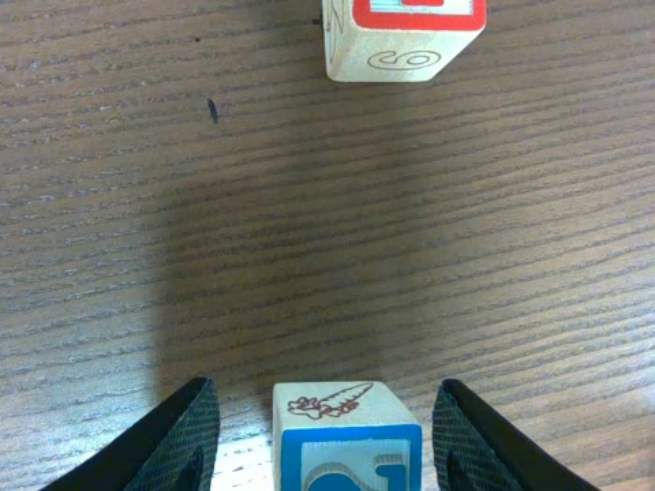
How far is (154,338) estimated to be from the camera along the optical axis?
112mm

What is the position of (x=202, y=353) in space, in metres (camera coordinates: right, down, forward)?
(-0.032, 0.028, 0.114)

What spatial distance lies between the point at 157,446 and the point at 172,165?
0.070 m

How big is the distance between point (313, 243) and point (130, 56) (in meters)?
0.066

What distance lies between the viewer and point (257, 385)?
4.57 inches

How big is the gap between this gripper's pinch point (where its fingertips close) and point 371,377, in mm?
30

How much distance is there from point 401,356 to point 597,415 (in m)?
0.065

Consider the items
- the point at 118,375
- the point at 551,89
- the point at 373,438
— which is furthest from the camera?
the point at 551,89

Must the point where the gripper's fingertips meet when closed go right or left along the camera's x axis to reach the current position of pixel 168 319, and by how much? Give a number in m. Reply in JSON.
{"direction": "left", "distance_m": 0.039}

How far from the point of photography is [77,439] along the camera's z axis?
0.108m

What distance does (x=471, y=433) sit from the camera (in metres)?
0.072

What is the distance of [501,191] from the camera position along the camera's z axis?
12.8 cm

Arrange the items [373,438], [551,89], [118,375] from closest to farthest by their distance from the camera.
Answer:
1. [373,438]
2. [118,375]
3. [551,89]

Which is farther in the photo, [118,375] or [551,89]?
[551,89]

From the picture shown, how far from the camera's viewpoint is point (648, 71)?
0.447 ft

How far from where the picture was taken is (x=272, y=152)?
11.6cm

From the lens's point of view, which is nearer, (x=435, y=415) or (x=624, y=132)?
(x=435, y=415)

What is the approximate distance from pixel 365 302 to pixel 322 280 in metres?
0.013

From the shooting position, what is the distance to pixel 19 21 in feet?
0.347

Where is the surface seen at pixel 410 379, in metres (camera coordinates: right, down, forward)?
(0.023, 0.037, 0.123)

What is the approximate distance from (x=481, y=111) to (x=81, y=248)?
113 mm

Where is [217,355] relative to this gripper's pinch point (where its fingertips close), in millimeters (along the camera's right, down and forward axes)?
(-27, -5, 19)

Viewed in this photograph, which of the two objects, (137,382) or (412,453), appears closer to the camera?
(412,453)

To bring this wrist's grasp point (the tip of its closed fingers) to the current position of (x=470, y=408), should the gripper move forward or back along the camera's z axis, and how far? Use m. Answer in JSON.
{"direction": "back", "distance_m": 0.017}

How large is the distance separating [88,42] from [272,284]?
76 mm

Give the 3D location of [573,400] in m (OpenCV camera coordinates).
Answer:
(0.074, 0.046, 0.132)

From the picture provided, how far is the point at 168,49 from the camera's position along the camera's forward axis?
0.112m
